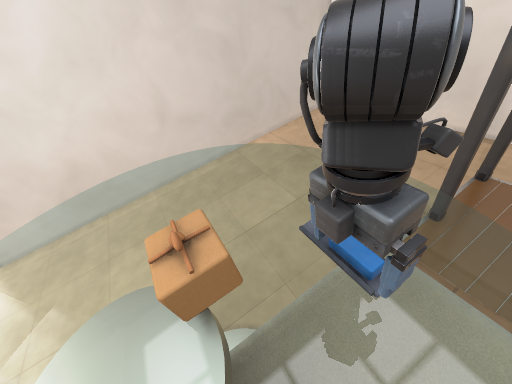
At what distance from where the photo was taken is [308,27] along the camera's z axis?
2.096 meters

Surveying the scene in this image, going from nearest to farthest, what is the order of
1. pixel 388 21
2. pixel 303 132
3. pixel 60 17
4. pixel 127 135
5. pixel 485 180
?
1. pixel 388 21
2. pixel 485 180
3. pixel 60 17
4. pixel 127 135
5. pixel 303 132

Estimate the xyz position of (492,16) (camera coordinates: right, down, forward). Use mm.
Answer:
(1426, -1058, 1308)

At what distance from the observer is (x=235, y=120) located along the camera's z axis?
2.175 meters

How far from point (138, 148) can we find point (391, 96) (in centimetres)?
205.8

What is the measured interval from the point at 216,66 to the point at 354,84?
2.037 m

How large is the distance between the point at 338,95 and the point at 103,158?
2.075 meters

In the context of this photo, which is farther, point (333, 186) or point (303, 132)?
point (303, 132)

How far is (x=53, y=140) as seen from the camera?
153.9 cm

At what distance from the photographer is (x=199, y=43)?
1.705 meters

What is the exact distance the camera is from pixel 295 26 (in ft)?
6.649

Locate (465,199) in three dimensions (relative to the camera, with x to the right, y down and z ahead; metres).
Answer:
(1.076, 0.039, 1.114)

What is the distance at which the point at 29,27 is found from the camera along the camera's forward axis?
1.247m

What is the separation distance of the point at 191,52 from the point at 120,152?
0.988 meters

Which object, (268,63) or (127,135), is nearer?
(127,135)

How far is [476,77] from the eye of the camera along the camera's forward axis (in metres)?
1.497

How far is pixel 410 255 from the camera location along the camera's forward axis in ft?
0.602

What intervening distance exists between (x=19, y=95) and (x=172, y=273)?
1840mm

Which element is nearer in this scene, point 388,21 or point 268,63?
point 388,21

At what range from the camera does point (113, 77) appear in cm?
154.0

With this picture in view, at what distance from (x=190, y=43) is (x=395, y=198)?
1.987 m

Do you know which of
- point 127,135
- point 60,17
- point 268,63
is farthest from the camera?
point 268,63

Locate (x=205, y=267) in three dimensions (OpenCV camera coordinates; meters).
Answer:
(-0.076, 0.114, 0.329)
